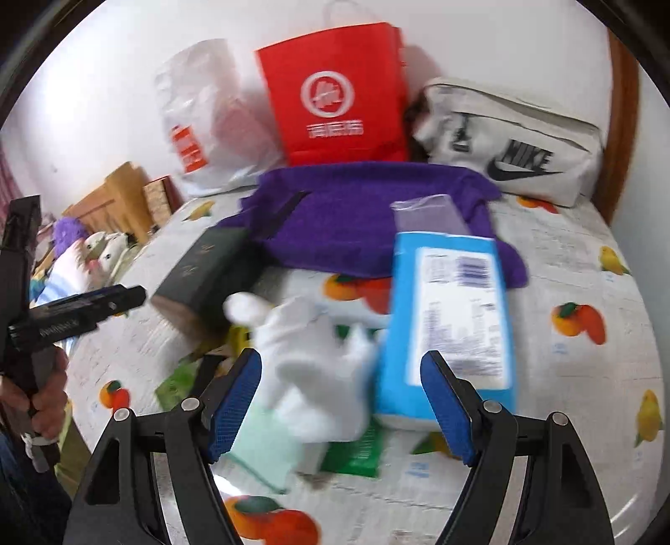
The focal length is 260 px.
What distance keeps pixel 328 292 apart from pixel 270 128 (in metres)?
0.398

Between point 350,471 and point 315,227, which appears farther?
point 315,227

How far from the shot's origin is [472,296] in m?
0.168

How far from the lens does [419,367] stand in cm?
14.4

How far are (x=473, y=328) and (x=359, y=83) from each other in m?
0.377

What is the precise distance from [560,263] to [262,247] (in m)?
0.371

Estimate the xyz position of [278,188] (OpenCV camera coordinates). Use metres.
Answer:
(-0.107, -0.167, 0.413)

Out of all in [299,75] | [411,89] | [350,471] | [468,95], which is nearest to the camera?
[350,471]

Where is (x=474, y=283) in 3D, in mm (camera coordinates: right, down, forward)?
(100, -1, 174)

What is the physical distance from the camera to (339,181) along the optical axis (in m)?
0.405

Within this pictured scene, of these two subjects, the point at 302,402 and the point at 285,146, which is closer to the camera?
the point at 302,402

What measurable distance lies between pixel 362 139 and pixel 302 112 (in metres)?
0.116

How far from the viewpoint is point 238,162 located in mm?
423

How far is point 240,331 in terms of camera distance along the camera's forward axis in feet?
0.732

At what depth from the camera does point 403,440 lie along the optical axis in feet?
0.534

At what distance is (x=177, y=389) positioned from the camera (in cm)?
18.5

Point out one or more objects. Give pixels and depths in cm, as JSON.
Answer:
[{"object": "pale grey Nike pouch", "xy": [511, 143], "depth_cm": 28.2}, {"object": "blue packet", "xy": [452, 319], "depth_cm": 16.0}]

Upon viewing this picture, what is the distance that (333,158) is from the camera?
427 mm
